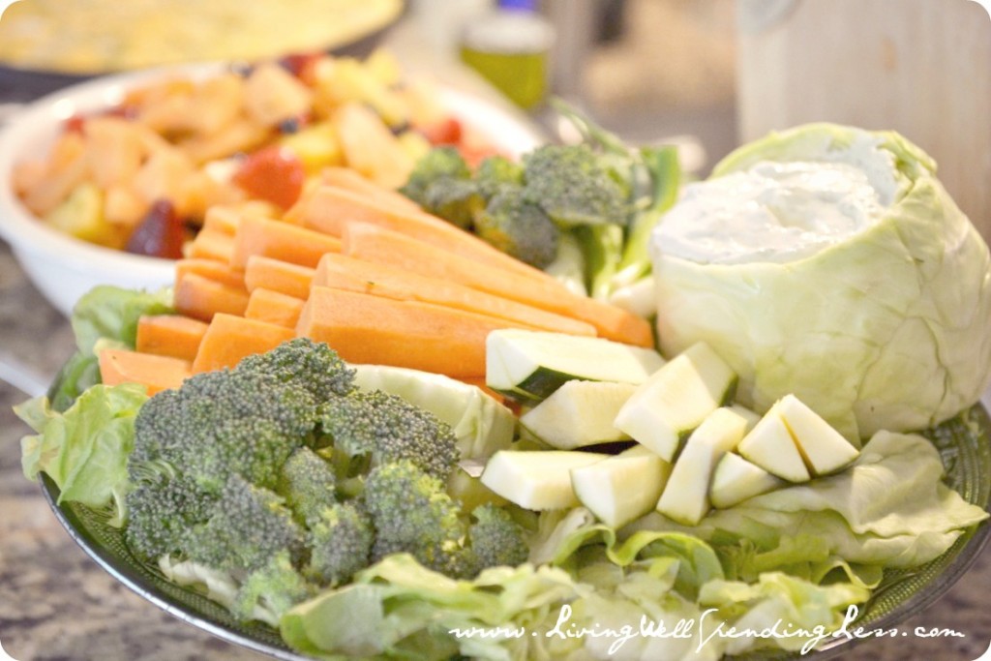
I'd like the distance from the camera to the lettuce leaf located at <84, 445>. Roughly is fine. 57 cm
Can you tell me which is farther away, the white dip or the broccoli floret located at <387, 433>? The white dip
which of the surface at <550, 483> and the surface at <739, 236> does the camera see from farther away The surface at <739, 236>
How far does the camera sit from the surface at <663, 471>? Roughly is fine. 56 cm
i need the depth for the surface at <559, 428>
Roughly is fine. 58 cm
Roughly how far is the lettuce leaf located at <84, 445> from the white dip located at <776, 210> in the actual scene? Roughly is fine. 31 cm
